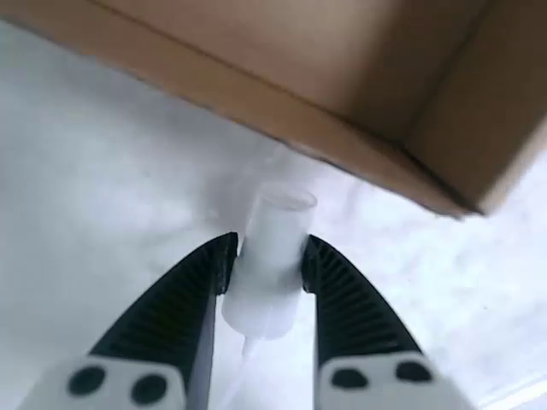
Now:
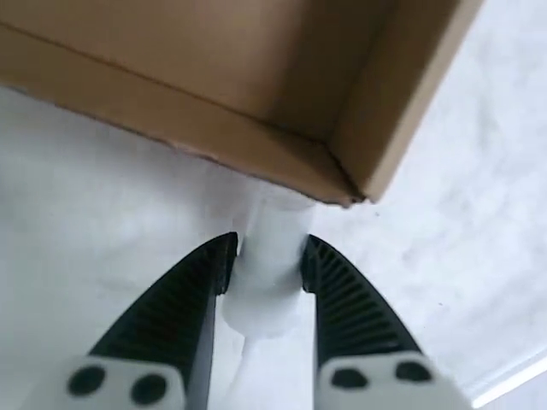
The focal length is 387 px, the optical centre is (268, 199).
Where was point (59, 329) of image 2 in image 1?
[101, 306]
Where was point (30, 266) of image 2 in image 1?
[78, 243]
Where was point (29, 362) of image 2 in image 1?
[67, 337]
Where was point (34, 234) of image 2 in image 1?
[85, 211]
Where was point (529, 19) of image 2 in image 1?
out of view
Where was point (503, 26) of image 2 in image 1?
out of view
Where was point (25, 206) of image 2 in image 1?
[78, 182]
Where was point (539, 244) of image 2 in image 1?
out of view
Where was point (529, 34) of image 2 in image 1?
out of view
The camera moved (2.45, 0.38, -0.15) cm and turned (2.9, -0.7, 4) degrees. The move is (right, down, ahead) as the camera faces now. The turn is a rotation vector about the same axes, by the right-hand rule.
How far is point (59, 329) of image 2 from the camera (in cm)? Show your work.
Same point in image 1: (101, 306)
Lens distortion: small
Corrected for the turn = (101, 306) rotated by (-2.9, 0.7, -4) degrees = (113, 338)
Shift in x = 113 − 59 = 54 px
Pixels from centre = 113 − 268 = -155 px
Depth = (focal length × move right − pixels from centre × move ahead) ÷ shift = (387 × 2.45 − (-155) × (-0.15)) ÷ 54 = (948.15 − 23.25) ÷ 54 = 924.9 ÷ 54 = 17.1 cm
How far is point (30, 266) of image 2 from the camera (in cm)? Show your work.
Same point in image 1: (78, 243)
Lens distortion: small
Corrected for the turn = (78, 243) rotated by (-2.9, 0.7, -4) degrees = (87, 276)
Shift in x = 87 − 30 = 57 px
Pixels from centre = 87 − 268 = -181 px
Depth = (focal length × move right − pixels from centre × move ahead) ÷ shift = (387 × 2.45 − (-181) × (-0.15)) ÷ 57 = (948.15 − 27.15) ÷ 57 = 921 ÷ 57 = 16.2 cm
